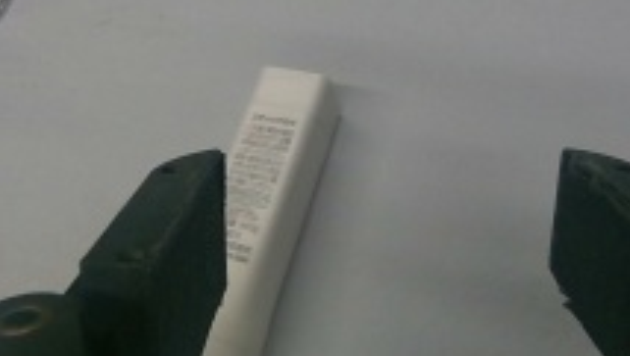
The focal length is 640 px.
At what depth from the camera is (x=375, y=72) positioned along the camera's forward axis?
0.181 metres

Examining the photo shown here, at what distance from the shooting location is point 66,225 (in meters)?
0.186

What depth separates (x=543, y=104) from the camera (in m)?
0.165

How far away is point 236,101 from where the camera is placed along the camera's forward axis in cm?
18.9

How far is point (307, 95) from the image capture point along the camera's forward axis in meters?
0.159

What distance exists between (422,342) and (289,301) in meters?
0.034

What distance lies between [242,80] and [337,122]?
0.111 feet

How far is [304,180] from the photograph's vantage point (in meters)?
0.158

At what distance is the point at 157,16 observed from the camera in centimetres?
20.8

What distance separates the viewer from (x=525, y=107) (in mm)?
166

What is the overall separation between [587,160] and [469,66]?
0.087 m

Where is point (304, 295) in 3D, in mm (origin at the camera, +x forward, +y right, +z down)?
(162, -2, 30)

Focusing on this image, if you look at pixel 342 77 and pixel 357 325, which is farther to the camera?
pixel 342 77

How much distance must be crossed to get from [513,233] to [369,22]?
7.5 centimetres

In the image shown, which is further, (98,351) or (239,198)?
(239,198)

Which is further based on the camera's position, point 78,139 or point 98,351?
point 78,139

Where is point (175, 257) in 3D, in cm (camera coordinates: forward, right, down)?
(7.7, -1.7, 0.9)
